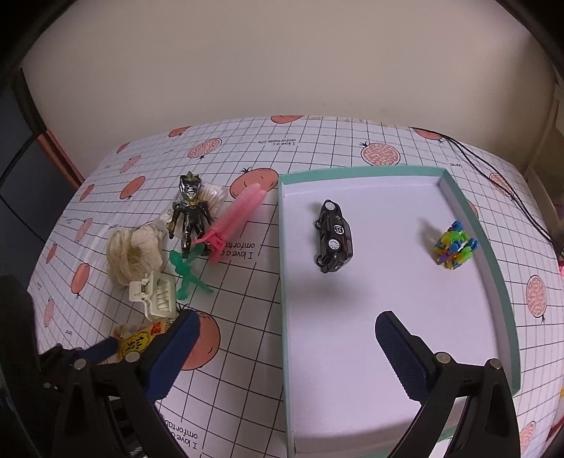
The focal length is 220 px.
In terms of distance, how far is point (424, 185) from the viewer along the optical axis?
9.65 inches

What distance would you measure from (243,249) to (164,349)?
17.2cm

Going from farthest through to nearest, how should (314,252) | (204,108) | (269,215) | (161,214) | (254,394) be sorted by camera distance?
1. (204,108)
2. (161,214)
3. (269,215)
4. (314,252)
5. (254,394)

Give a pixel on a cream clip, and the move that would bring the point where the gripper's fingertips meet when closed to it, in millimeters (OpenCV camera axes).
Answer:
(155,296), offset (-131, 12, 57)

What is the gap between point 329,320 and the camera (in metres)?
0.18

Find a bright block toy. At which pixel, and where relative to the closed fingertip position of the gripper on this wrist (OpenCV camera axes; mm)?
(454,245), offset (154, -40, 25)

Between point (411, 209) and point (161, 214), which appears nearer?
point (411, 209)

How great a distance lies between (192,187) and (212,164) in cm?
13.7

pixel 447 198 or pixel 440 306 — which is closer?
pixel 440 306

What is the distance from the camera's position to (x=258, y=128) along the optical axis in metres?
0.38

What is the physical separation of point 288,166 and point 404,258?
0.665 ft

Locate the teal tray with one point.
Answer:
(493,267)

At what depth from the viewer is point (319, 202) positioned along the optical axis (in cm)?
25.1

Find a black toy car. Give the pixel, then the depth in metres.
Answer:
(333,235), 0.187 metres

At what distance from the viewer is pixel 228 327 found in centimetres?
19.3

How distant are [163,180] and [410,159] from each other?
1.416ft

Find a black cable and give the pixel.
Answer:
(493, 168)

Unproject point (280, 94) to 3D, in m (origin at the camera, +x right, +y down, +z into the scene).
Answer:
(-0.012, -0.336, 0.388)

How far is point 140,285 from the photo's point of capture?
0.18 meters

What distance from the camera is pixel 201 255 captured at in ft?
0.78

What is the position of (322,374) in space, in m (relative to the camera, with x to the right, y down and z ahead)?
(0.031, 0.106, 0.159)

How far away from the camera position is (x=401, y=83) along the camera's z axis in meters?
0.29
